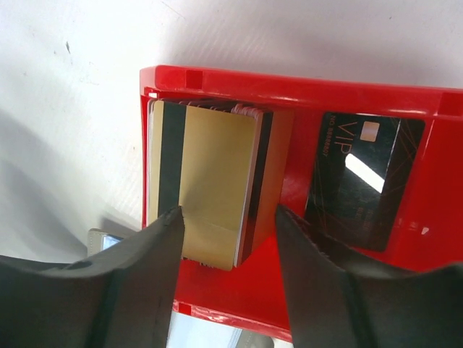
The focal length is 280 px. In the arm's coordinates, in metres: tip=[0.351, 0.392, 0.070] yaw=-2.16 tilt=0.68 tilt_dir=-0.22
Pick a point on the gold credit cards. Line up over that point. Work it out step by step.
Gold credit cards: at (217, 167)
Spot straight below the gripper: (229, 211)
Offset right in the picture ≈ 0.000 m
Offset up in the picture ≈ 0.027 m
Picture right, in the arm's axes = (cos(yaw), sin(yaw)) = (cos(-2.16), sin(-2.16)) = (-0.556, -0.831)
Picture up, in the arm's axes = (-sin(yaw), cos(yaw)) = (0.831, -0.556)
Move = offset right × picture right + offset up × picture up = 0.000 × (-0.556, -0.831) + 0.027 × (0.831, -0.556) = (0.022, -0.015) m
Goal = tip + move = (0.351, 0.392) + (0.022, -0.015) = (0.373, 0.377) m
Length of the move = √(0.022² + (-0.015)²) = 0.027 m
Lined up before the move (within 0.02 m)? 0.027 ≥ 0.02, so no
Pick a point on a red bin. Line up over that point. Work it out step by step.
Red bin: at (304, 90)
Spot straight below the gripper: (229, 211)
Offset right in the picture ≈ 0.036 m
Offset up in the picture ≈ 0.059 m
Picture right, in the arm's axes = (cos(yaw), sin(yaw)) = (cos(-2.16), sin(-2.16)) = (-0.556, -0.831)
Picture up, in the arm's axes = (-sin(yaw), cos(yaw)) = (0.831, -0.556)
Move = offset right × picture right + offset up × picture up = 0.036 × (-0.556, -0.831) + 0.059 × (0.831, -0.556) = (0.029, -0.063) m
Goal = tip + move = (0.351, 0.392) + (0.029, -0.063) = (0.380, 0.329) m
Length of the move = √(0.029² + (-0.063)²) = 0.069 m
Lined up before the move (within 0.02 m)? 0.069 ≥ 0.02, so no
